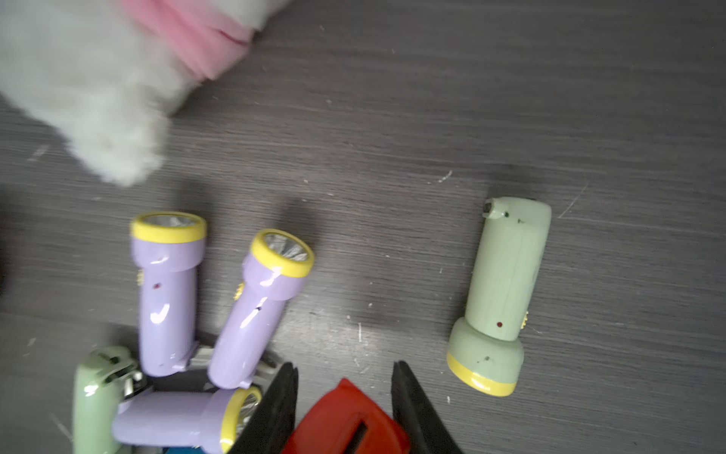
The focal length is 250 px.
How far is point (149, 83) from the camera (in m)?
0.124
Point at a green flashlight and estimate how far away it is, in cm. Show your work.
Pixel: (485, 356)
Edge pixels: (478, 390), (516, 197)
Apparent size = √((516 − 478)² + (390 − 197)²) = 197 px
True size ≈ 11.9 cm
Distance from the camera = focal length × true size / apparent size = 250 × 11.9 / 197 = 15.1 cm
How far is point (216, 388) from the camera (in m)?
0.239
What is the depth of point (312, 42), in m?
0.186
